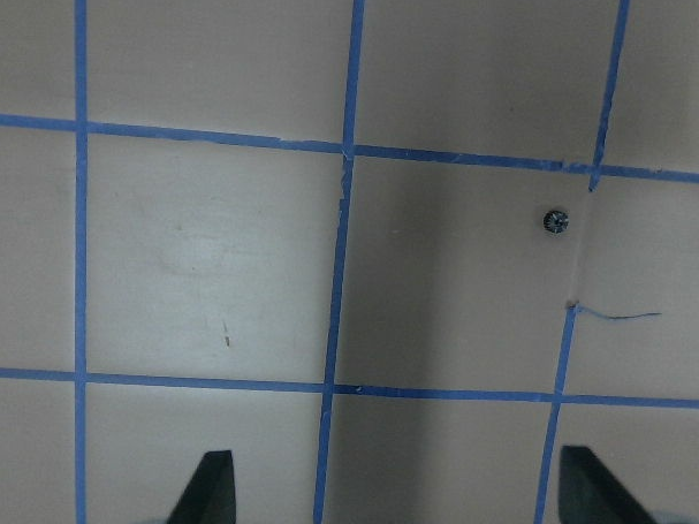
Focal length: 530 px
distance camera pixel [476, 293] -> 0.527 m
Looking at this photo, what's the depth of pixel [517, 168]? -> 0.505 m
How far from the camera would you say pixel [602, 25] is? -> 0.485 m
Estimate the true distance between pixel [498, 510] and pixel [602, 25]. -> 0.502 m
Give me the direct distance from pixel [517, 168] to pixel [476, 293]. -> 0.126 m
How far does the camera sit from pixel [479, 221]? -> 0.513 m
